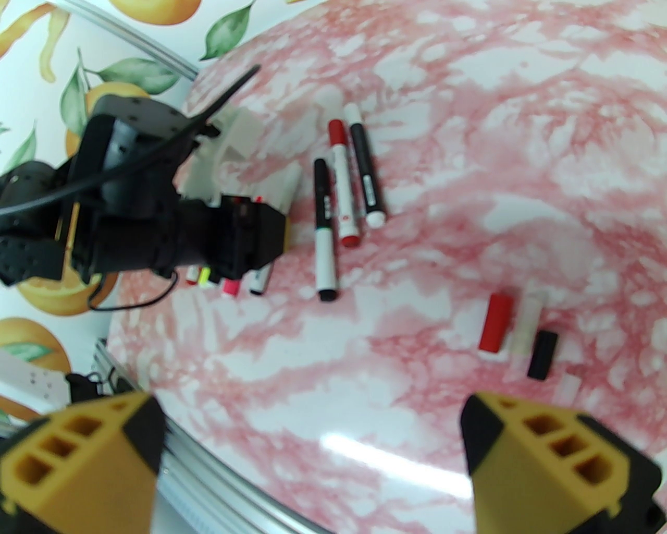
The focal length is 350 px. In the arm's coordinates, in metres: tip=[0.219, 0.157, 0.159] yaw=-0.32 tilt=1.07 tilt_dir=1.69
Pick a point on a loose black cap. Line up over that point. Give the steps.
Loose black cap: at (542, 354)
Going straight down, the gripper lands at: (462, 402)
Offset right in the picture: about 0.060 m
Offset up in the picture: about 0.020 m
Picture right, in the arm's axes = (cos(yaw), sin(yaw)) = (cos(-0.32), sin(-0.32)) = (0.949, -0.315)
Picture up, in the arm's axes = (-sin(yaw), cos(yaw)) = (0.315, 0.949)
Move = offset right * picture right + offset up * picture up = 0.060 * (0.949, -0.315) + 0.020 * (0.315, 0.949) = (0.063, 0.000) m
Target = tip + move = (0.219, 0.157) + (0.063, 0.000) = (0.282, 0.157) m
Length of the move = sqrt(0.063^2 + 0.000^2) = 0.063 m
Already lined up (within 0.02 m)? 0.063 >= 0.02, so no
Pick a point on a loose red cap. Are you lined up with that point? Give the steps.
Loose red cap: at (495, 322)
Going straight down, the gripper lands at: (462, 402)
Offset right in the picture: about 0.031 m
Offset up in the picture: about 0.048 m
Picture right, in the arm's axes = (cos(yaw), sin(yaw)) = (cos(-0.32), sin(-0.32)) = (0.949, -0.315)
Picture up, in the arm's axes = (-sin(yaw), cos(yaw)) = (0.315, 0.949)
Move = offset right * picture right + offset up * picture up = 0.031 * (0.949, -0.315) + 0.048 * (0.315, 0.949) = (0.045, 0.036) m
Target = tip + move = (0.219, 0.157) + (0.045, 0.036) = (0.264, 0.193) m
Length of the move = sqrt(0.045^2 + 0.036^2) = 0.058 m
Lined up (within 0.02 m)? 0.058 >= 0.02, so no
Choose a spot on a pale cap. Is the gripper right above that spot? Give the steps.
Pale cap: at (566, 389)
Going straight down, the gripper lands at: (462, 402)
Offset right in the picture: about 0.075 m
Offset up in the picture: about -0.006 m, ignoring height (the point only appears above the landing spot because of the viewpoint)
Picture right, in the arm's axes = (cos(yaw), sin(yaw)) = (cos(-0.32), sin(-0.32)) = (0.949, -0.315)
Picture up, in the arm's axes = (-sin(yaw), cos(yaw)) = (0.315, 0.949)
Move = offset right * picture right + offset up * picture up = 0.075 * (0.949, -0.315) + (-0.006) * (0.315, 0.949) = (0.069, -0.029) m
Target = tip + move = (0.219, 0.157) + (0.069, -0.029) = (0.288, 0.128) m
Length of the move = sqrt(0.069^2 + (-0.029)^2) = 0.075 m
Lined up (within 0.02 m)? 0.075 >= 0.02, so no
